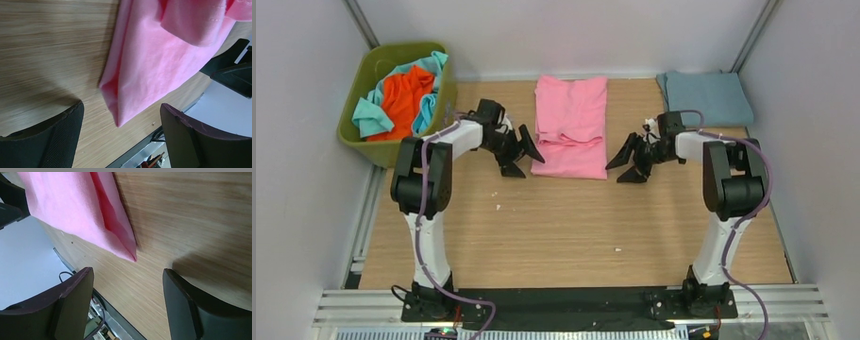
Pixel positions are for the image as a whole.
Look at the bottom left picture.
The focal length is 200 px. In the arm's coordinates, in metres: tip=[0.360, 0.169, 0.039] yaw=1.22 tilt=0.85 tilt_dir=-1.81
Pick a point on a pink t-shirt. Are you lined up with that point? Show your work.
Pink t-shirt: pixel (69, 195)
Spot straight below the gripper: (152, 251)
Offset right in the image: about -0.059 m
Offset up in the image: about 0.035 m
Image right, in the arm's axes = (cos(yaw), sin(yaw)) = (cos(1.22), sin(1.22)) = (0.344, 0.939)
Image up, in the arm's axes = (-sin(yaw), cos(yaw)) = (-0.939, 0.344)
Move = offset right * image right + offset up * image up = -0.059 * (0.344, 0.939) + 0.035 * (-0.939, 0.344) = (-0.053, -0.043) m
New position = tip + move = (0.360, 0.169) + (-0.053, -0.043) = (0.307, 0.126) m
Length of the move = sqrt((-0.053)^2 + (-0.043)^2) = 0.068 m
Lined up (within 0.02 m)? 0.068 >= 0.02, so no
